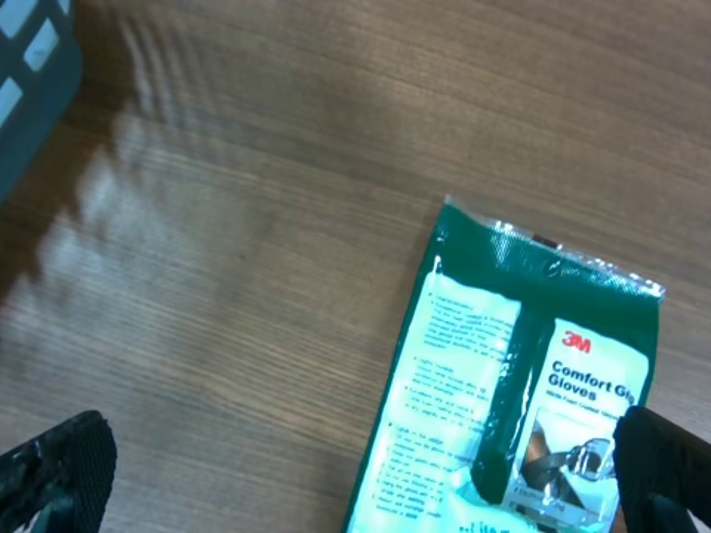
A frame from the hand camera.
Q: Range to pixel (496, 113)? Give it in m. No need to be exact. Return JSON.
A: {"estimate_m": 0.29}
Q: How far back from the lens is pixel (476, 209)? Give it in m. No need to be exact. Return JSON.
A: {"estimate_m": 0.27}
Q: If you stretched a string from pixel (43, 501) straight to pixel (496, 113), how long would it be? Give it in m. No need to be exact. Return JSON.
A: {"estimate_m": 0.28}
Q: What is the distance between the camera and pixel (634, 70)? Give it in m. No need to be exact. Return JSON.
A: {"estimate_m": 0.31}
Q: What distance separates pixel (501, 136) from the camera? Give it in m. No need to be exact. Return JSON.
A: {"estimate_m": 0.28}
